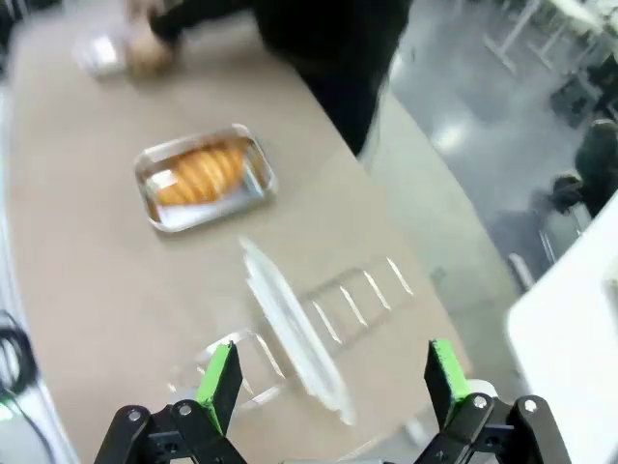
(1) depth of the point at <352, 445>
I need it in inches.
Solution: 16.9
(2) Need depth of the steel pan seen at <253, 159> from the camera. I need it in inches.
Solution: 20.9
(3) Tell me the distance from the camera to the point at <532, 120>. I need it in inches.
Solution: 89.3
